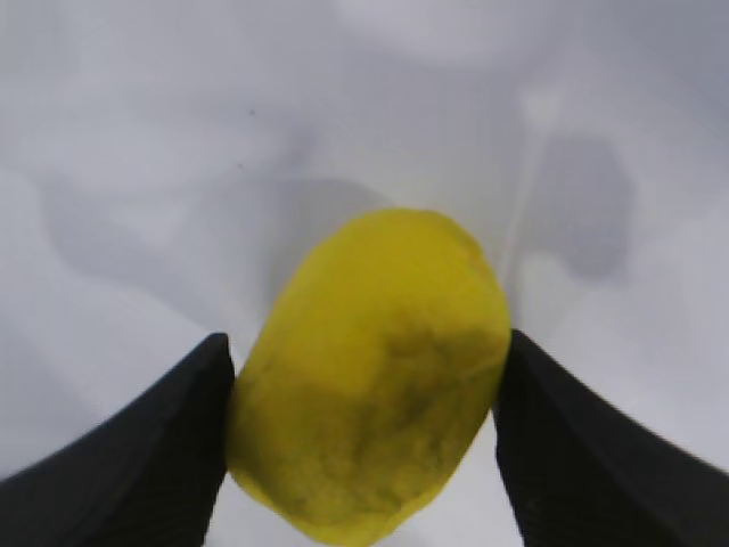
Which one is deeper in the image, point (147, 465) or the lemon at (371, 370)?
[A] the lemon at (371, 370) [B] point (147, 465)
A
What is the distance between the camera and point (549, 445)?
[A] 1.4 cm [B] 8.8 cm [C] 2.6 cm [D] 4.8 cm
B
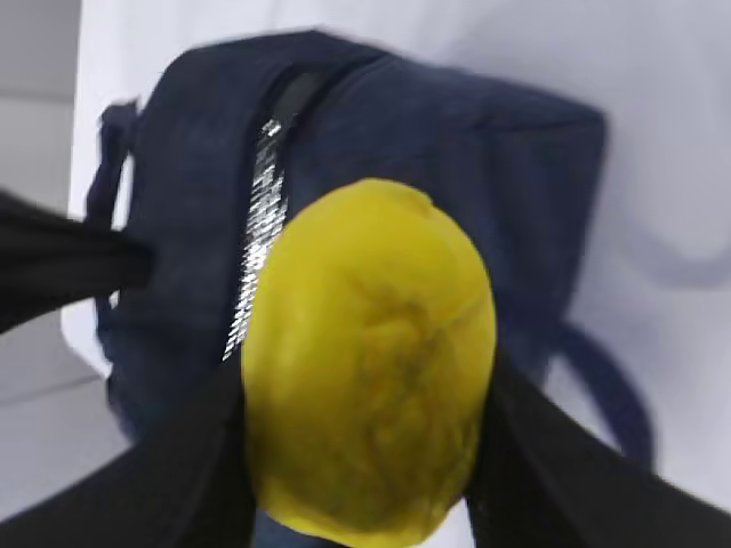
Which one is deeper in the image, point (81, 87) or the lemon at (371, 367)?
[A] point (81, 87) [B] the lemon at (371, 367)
A
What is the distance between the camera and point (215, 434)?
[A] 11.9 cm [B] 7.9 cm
B
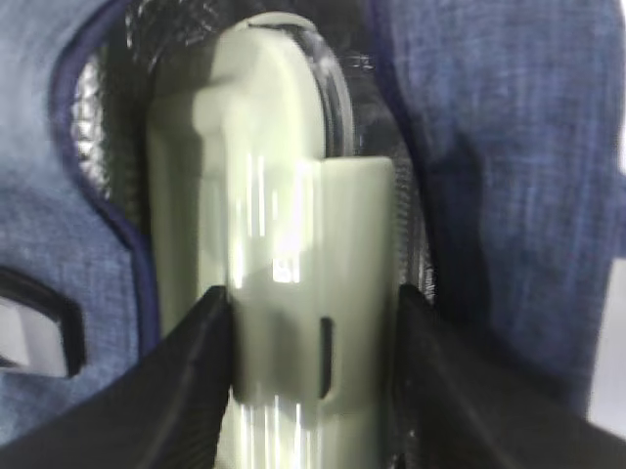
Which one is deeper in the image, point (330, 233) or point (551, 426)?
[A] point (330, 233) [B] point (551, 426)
A
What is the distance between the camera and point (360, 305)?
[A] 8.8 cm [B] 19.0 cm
A
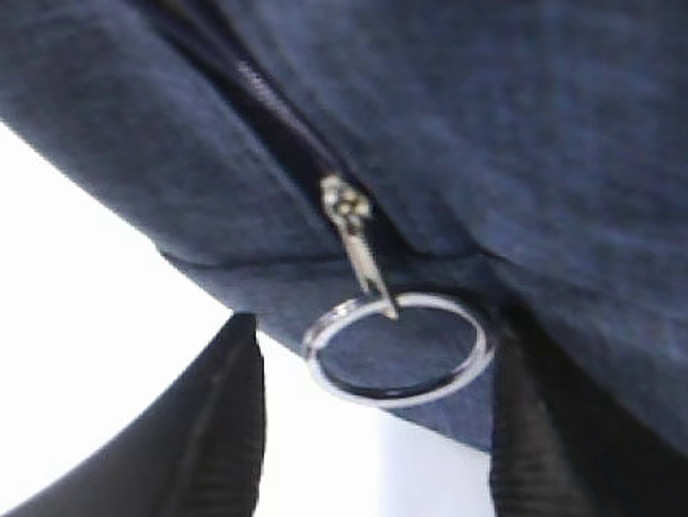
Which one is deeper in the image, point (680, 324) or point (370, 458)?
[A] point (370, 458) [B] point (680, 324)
A
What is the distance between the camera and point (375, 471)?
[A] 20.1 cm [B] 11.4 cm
A
